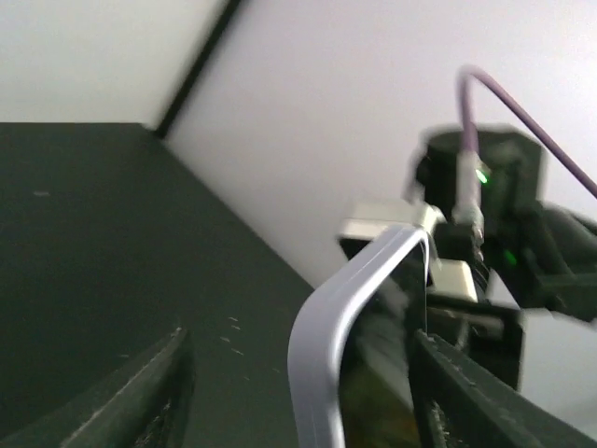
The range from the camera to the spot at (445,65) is 61.4 cm.
